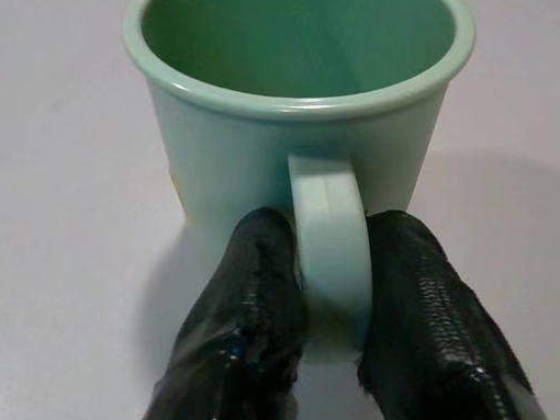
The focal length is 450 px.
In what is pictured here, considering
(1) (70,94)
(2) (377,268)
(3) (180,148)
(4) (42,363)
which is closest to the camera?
(2) (377,268)

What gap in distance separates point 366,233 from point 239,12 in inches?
3.82

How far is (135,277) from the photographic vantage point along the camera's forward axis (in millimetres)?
163

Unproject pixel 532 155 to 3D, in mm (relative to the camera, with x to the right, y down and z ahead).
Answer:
(118, -26, 203)

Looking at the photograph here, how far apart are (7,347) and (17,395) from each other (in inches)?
0.68

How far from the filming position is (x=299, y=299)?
68mm

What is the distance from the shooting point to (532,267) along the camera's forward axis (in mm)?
167

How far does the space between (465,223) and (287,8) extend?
10.8 centimetres

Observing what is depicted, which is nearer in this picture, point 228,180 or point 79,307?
point 228,180

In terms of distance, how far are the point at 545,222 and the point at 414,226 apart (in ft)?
0.440

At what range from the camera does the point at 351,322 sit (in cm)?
7.3

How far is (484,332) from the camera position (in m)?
0.060

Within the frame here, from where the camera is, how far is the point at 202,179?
105 mm

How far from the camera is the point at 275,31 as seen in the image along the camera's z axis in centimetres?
14.7

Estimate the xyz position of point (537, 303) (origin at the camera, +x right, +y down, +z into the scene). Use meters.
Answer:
(0.093, 0.034, 0.158)

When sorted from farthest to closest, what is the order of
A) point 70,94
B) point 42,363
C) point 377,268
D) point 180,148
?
point 70,94 → point 42,363 → point 180,148 → point 377,268

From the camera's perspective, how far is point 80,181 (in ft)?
0.625

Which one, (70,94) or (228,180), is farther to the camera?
(70,94)

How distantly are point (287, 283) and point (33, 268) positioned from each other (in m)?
0.135

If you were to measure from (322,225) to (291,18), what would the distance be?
96 mm

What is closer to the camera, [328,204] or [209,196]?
[328,204]

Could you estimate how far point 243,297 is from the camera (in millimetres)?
62

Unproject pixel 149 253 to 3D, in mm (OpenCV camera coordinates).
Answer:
(-49, 16, 169)
